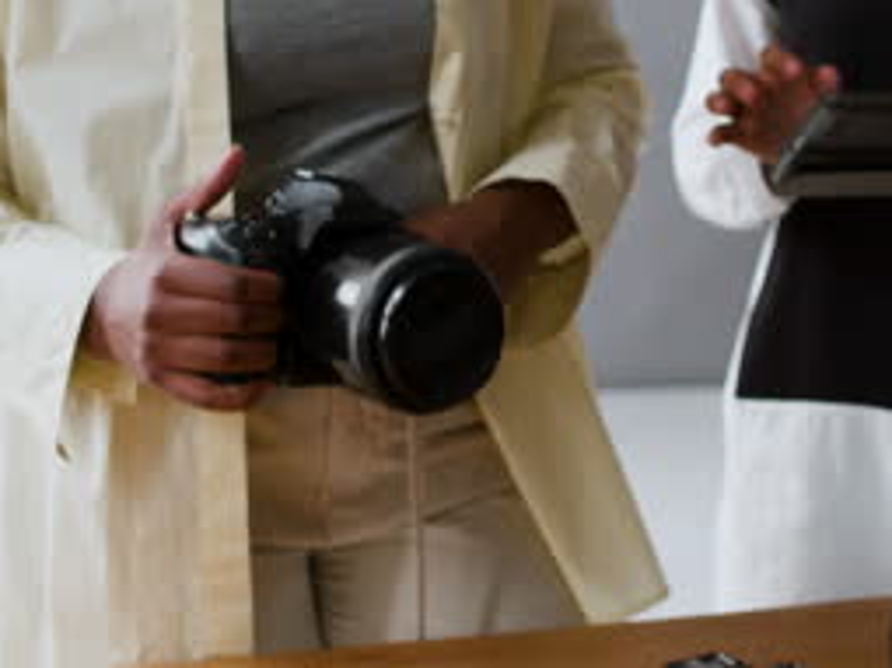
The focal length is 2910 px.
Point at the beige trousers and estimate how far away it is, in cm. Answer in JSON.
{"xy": [390, 585], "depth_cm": 227.4}
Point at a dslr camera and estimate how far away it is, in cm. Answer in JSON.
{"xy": [362, 295], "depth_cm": 191.0}
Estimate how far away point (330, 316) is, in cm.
194.4
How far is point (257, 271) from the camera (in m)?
1.987
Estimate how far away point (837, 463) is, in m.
2.623
